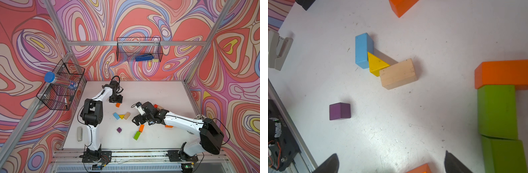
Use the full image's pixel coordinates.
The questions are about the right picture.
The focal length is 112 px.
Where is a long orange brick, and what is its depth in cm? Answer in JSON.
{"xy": [509, 74], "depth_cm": 14.2}
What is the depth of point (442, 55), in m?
0.201
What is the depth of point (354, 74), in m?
0.259
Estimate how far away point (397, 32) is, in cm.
23.9
